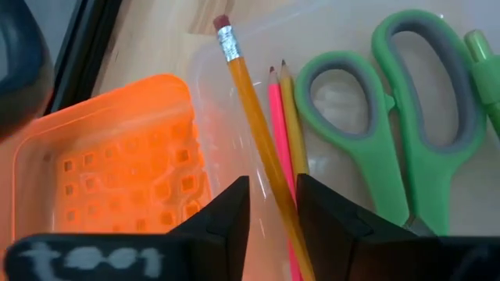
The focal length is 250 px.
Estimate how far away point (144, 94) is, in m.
0.15
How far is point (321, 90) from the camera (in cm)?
13.6
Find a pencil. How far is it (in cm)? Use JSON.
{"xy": [228, 42], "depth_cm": 10.3}
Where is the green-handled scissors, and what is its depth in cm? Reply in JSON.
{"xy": [434, 161], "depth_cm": 10.2}
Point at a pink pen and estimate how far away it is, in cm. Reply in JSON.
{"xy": [273, 89], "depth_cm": 13.5}
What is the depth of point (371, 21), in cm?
13.3
